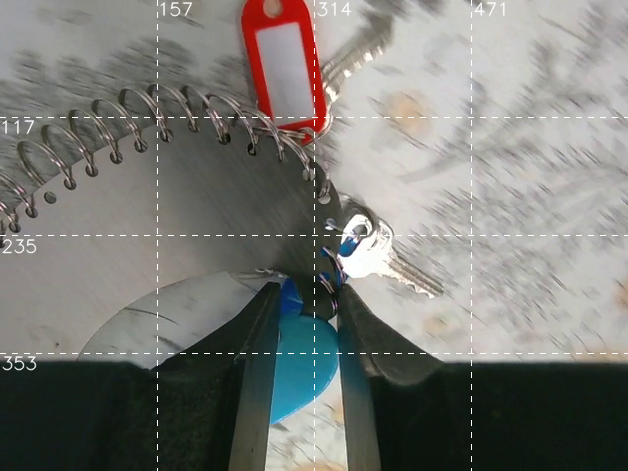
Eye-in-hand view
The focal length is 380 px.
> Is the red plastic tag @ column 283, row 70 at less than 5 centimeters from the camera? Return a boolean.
False
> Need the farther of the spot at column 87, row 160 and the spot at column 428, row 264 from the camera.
spot at column 428, row 264
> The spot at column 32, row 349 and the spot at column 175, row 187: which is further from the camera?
spot at column 32, row 349
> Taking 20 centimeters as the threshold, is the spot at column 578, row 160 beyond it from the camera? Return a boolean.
False
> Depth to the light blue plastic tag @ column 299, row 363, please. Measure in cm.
14.3
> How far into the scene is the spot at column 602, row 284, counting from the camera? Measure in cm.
16.3
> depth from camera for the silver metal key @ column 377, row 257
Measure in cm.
15.1
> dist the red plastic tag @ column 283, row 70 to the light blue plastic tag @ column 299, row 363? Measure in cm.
10.4
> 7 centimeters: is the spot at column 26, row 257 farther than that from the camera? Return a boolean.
True
